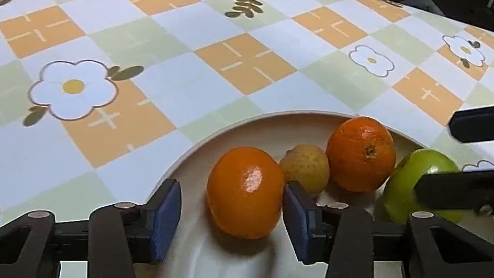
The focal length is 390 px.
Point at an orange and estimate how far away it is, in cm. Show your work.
Position in the image: (246, 193)
Endpoints: (238, 238), (251, 146)
Apparent span = √((251 − 238)² + (238 − 146)²) = 93 px
Real span ≈ 4.2 cm
Distance = focal length × real span / apparent span = 390 × 4.2 / 93 = 17.6 cm
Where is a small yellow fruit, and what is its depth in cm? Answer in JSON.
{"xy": [306, 168], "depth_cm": 18.9}
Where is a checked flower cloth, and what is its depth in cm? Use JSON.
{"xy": [144, 57], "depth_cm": 26.9}
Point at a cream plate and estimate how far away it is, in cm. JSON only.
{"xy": [269, 122], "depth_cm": 20.8}
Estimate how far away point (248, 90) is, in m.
0.263
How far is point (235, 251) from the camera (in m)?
0.171
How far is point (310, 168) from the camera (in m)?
0.189
